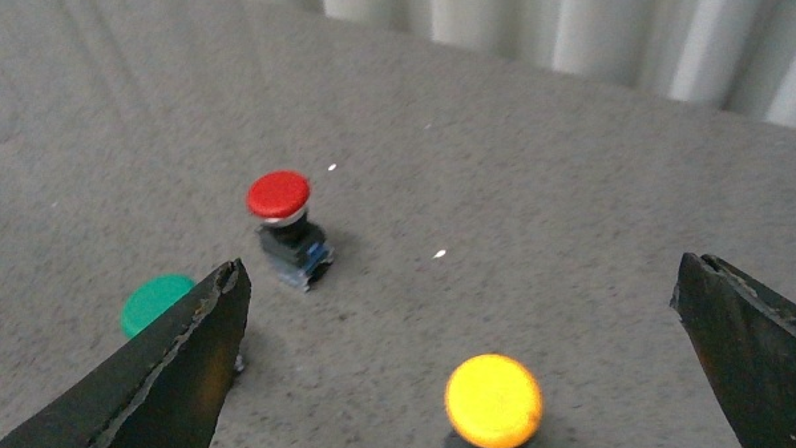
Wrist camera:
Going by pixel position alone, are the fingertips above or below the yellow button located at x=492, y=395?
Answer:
above
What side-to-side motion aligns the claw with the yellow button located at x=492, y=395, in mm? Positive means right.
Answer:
29
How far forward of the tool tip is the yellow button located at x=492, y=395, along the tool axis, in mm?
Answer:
63
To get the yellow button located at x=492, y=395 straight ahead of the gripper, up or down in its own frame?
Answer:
down
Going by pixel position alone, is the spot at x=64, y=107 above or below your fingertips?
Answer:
above
